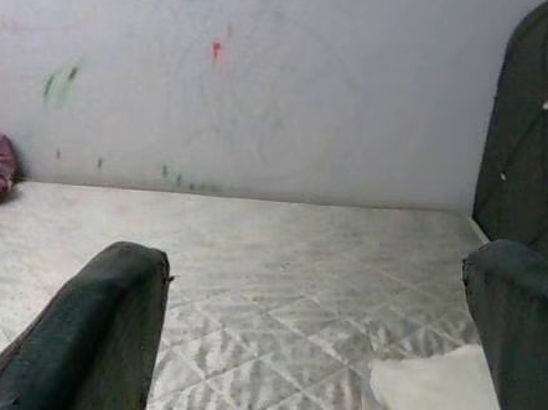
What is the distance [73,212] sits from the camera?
1.21 m

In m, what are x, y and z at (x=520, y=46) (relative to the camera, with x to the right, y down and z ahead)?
(0.522, -0.336, 1.076)

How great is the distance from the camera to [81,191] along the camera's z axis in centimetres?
134.3

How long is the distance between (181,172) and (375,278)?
63.3cm

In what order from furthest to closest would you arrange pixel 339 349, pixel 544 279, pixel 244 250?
1. pixel 244 250
2. pixel 339 349
3. pixel 544 279

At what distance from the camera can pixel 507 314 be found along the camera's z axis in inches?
3.38

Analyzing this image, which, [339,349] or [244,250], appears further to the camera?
[244,250]

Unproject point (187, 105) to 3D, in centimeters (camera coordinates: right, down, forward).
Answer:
(-21.8, -25.1, 129.8)

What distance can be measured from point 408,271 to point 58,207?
0.84 m

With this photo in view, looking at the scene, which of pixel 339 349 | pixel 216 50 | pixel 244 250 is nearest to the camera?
pixel 339 349

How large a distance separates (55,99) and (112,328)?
4.629 ft

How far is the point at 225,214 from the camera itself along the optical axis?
1230 millimetres

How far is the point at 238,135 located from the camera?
130.8 cm

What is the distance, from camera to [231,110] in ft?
4.23

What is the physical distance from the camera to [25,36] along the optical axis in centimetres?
128.7

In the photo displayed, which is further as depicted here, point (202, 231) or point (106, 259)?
point (202, 231)

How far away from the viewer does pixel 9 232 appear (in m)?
1.10

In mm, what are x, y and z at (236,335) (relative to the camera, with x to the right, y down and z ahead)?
(-59, 207, 793)

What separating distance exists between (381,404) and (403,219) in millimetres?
749

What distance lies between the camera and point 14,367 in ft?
0.20

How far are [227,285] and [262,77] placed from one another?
563 mm

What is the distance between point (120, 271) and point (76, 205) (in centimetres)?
126.0

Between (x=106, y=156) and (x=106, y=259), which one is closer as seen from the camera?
(x=106, y=259)
